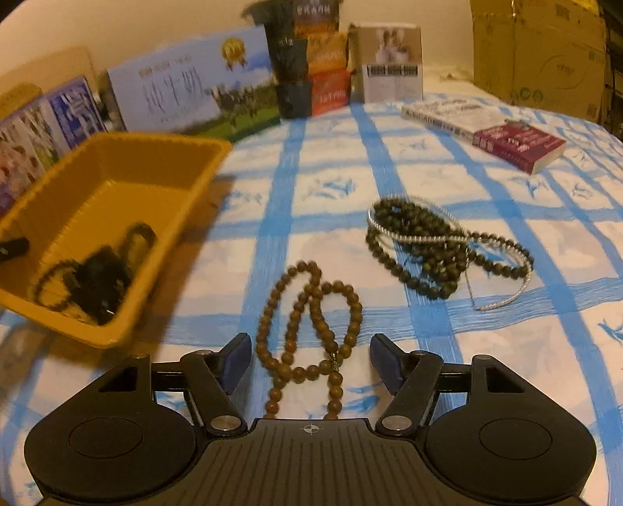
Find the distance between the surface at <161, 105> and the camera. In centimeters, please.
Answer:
32.7 cm
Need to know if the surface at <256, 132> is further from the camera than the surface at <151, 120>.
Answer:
Yes
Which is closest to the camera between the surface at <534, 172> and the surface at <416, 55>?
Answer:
The surface at <534, 172>
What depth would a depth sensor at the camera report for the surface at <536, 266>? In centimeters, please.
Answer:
18.5 cm
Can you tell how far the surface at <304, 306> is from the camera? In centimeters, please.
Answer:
19.6 cm
